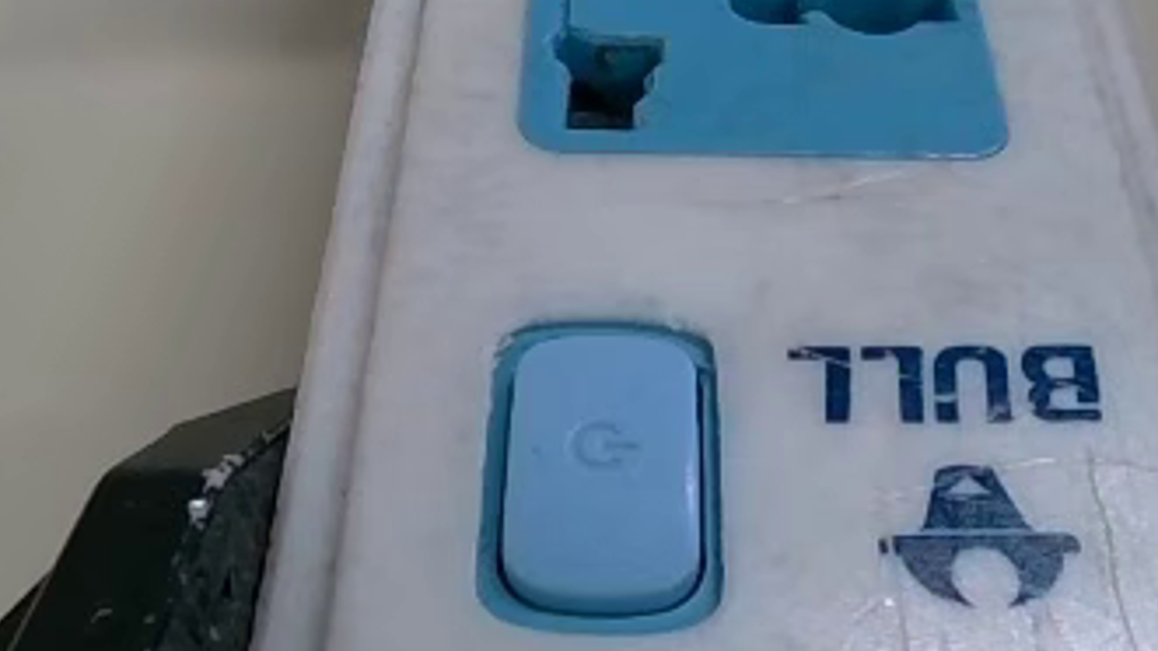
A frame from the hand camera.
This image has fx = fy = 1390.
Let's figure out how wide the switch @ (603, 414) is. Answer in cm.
Around 1.1 centimetres, I'd say.
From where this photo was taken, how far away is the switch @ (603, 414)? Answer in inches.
Its depth is about 3.0 inches.
